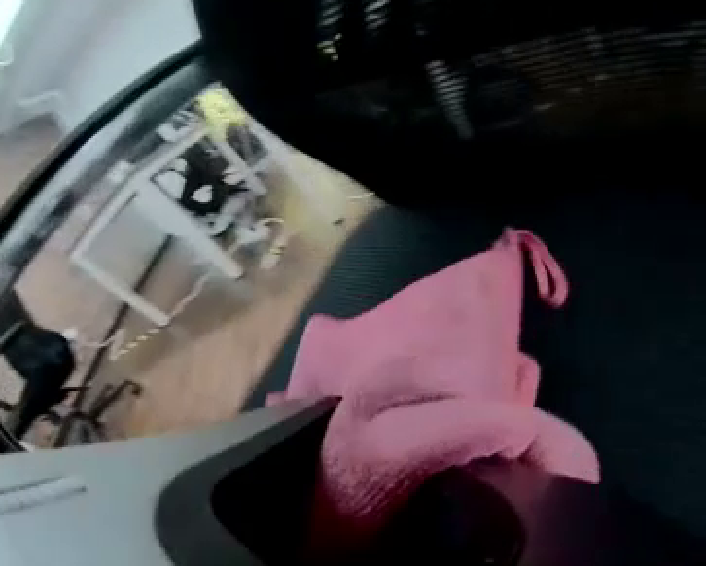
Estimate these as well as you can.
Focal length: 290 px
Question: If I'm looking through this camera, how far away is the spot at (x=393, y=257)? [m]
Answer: It's 0.225 metres away.

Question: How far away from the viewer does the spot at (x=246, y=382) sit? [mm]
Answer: 961 millimetres.

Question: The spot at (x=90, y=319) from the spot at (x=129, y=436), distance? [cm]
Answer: Straight line: 176.8 centimetres.

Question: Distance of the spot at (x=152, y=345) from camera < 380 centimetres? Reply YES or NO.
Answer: YES

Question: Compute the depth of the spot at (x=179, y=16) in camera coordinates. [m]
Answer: Its depth is about 1.950 metres.

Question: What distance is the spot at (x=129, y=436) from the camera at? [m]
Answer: Looks like 1.120 metres.

